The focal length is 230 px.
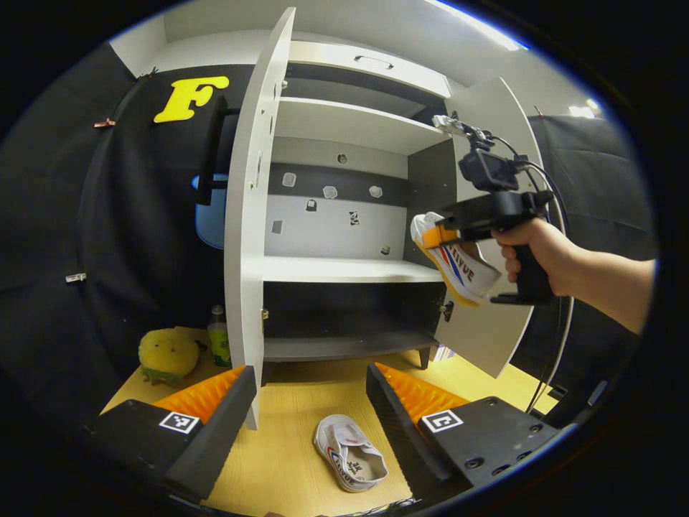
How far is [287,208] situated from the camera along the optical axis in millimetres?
657

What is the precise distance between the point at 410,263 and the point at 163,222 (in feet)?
2.758

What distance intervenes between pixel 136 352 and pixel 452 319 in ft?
3.726

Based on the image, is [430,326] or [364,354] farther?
[430,326]

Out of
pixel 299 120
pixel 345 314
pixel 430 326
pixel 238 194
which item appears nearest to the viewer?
pixel 238 194

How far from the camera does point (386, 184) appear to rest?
2.426ft

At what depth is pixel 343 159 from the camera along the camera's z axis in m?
0.685

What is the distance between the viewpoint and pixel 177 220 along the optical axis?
61.3 centimetres

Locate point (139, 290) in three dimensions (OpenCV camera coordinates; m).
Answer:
(-0.735, 0.134, 0.578)

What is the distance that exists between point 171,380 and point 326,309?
516mm

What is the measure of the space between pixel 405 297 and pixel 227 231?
67.1cm

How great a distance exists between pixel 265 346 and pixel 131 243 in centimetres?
65.0

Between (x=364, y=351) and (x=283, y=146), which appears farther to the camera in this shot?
(x=283, y=146)

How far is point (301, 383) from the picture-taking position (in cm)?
47.6

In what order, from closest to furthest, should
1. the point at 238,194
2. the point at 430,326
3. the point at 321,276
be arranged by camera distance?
the point at 238,194 → the point at 321,276 → the point at 430,326

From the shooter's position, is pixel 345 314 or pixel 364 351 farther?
pixel 345 314

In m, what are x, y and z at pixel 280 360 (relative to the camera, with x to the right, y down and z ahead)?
(-0.125, 0.239, 0.417)

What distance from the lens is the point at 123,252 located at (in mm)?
535

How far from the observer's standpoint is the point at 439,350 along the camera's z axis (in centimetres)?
59.6

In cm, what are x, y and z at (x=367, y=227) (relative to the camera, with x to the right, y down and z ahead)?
(7.6, -11.2, 74.2)

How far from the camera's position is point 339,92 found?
21.90 inches

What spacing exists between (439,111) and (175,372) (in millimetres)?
1076

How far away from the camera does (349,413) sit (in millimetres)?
387
